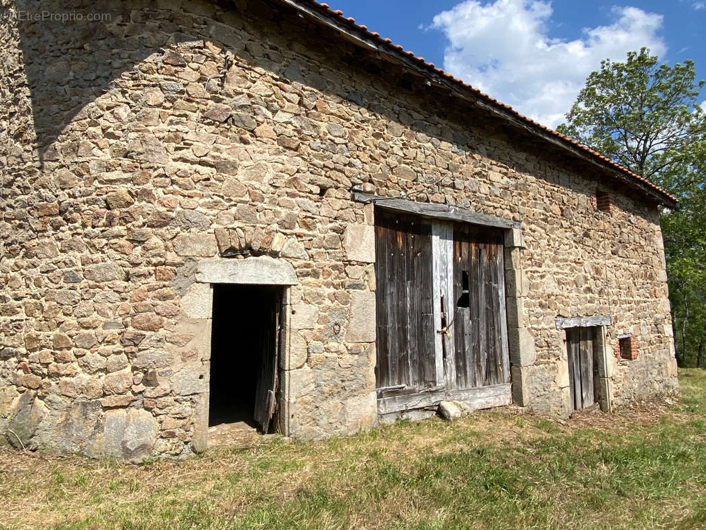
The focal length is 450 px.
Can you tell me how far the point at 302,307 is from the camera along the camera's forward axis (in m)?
4.91

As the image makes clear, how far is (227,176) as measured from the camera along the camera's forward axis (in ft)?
15.2

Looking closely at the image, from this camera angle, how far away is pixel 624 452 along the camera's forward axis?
4.99m

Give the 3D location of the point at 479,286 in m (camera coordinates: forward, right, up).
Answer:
(6.84, 1.92, -0.33)

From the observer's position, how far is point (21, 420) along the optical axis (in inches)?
168

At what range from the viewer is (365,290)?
17.8 ft

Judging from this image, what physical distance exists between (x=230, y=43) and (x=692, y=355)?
28.6 metres

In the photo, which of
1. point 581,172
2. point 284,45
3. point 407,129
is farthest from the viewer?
point 581,172

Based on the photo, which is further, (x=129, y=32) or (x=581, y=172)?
(x=581, y=172)

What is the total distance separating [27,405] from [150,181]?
7.93 feet

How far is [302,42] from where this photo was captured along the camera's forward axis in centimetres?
523

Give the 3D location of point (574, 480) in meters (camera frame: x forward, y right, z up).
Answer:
(4.12, 2.02, -1.97)

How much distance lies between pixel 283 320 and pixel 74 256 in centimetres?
211

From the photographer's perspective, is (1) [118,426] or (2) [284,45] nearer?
(1) [118,426]

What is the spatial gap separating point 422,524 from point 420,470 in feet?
3.13

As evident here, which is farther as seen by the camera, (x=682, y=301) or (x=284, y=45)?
(x=682, y=301)

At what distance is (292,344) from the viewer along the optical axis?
478cm

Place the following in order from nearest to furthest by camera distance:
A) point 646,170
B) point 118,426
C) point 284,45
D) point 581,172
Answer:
point 118,426, point 284,45, point 581,172, point 646,170

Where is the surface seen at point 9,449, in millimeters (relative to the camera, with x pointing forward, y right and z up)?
(4256, -3232, -1737)

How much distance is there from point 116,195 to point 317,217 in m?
2.03

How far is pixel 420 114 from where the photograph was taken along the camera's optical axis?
6318mm

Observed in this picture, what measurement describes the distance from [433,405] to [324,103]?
4134 mm

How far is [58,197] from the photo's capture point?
4484 mm
